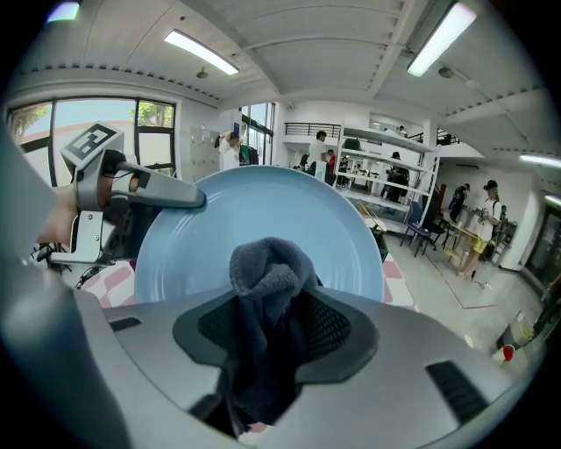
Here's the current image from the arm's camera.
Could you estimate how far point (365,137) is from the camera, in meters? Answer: 2.012 meters.
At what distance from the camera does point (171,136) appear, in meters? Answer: 2.281 meters.
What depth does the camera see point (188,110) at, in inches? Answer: 89.3 inches.
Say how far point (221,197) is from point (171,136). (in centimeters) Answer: 375.7 centimeters.
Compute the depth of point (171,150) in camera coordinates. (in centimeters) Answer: 241.1 centimeters.
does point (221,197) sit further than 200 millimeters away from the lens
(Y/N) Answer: N.
